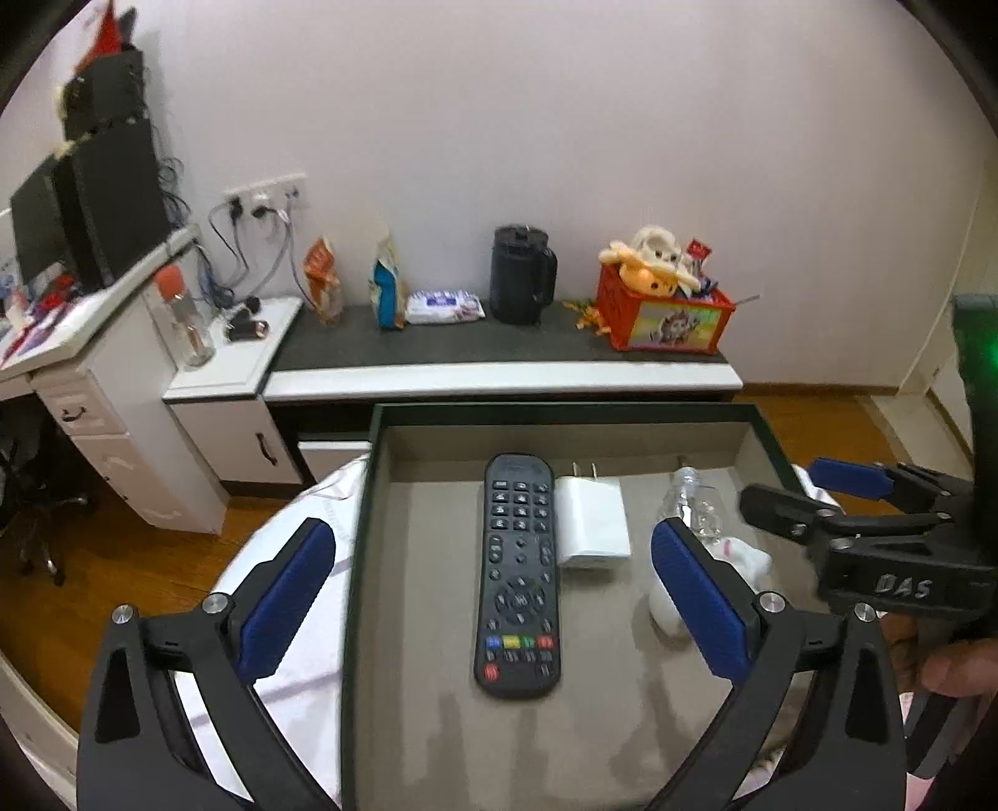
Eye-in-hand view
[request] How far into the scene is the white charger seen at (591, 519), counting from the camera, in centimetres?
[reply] 21.7 centimetres
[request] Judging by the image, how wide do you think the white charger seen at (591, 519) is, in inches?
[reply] 1.7 inches
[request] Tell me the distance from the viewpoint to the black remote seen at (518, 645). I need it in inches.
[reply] 6.7 inches
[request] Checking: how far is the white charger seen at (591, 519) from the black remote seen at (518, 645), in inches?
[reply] 3.4 inches
